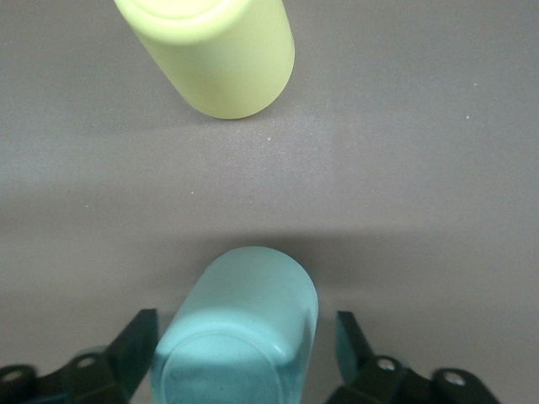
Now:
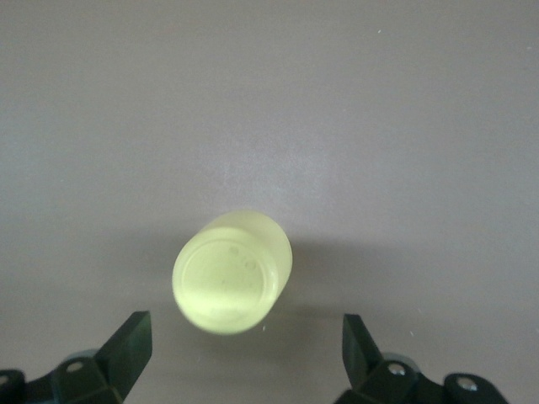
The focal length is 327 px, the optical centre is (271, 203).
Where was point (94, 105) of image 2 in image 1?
out of view
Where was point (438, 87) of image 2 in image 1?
out of view
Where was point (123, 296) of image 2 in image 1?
[89, 127]
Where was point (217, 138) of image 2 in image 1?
out of view
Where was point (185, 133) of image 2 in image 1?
out of view
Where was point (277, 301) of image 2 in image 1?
[279, 100]
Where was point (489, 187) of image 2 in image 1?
out of view
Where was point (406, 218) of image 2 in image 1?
out of view
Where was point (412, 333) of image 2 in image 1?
[461, 114]
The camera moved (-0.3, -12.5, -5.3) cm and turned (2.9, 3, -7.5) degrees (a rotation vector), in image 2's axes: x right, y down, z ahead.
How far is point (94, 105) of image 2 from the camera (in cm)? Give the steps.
Same point in image 1: out of view, so can't triangulate
Estimated depth ≈ 25.6 cm
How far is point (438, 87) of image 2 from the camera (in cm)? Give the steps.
Same point in image 1: out of view, so can't triangulate
Estimated depth ≈ 24.7 cm
